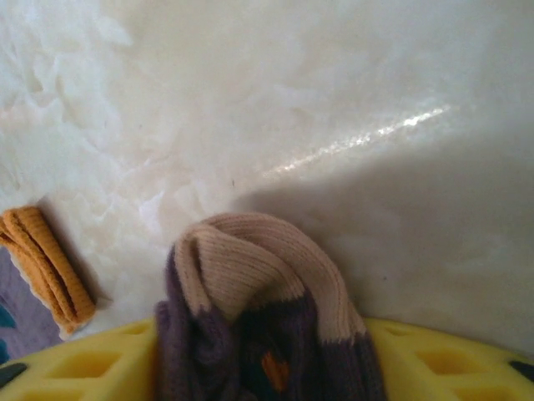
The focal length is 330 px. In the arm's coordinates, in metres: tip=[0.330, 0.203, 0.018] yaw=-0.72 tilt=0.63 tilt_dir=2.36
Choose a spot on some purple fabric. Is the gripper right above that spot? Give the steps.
Purple fabric: pixel (36, 333)
Where the gripper would land: (269, 328)
Offset right in the picture ≈ -0.216 m
Offset up in the picture ≈ -0.123 m
Picture right, in the arm's axes = (cos(yaw), sin(yaw)) = (cos(-0.72), sin(-0.72)) = (0.752, -0.659)
Picture up, in the arm's axes = (-sin(yaw), cos(yaw)) = (0.659, 0.752)
Move = offset right × picture right + offset up × picture up = -0.216 × (0.752, -0.659) + (-0.123) × (0.659, 0.752) = (-0.243, 0.050) m
Target = tip + move = (0.330, 0.203) + (-0.243, 0.050) = (0.087, 0.253) m
Length of the move = √((-0.243)² + 0.050²) = 0.248 m
Lined up (within 0.02 m)? 0.248 ≥ 0.02, so no
